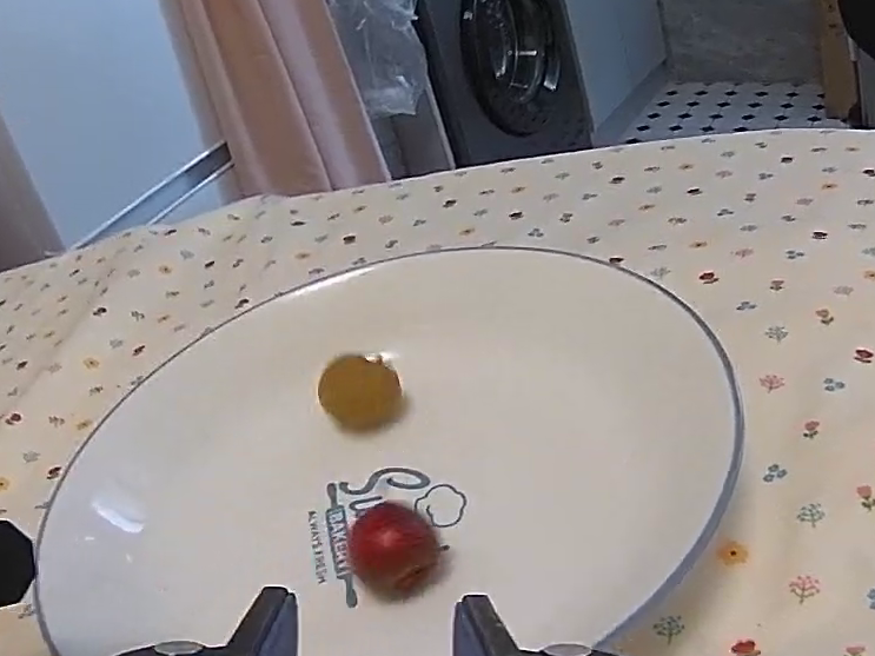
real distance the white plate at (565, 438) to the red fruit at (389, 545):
0.068 m
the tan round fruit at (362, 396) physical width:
0.028 m
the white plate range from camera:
0.260 m
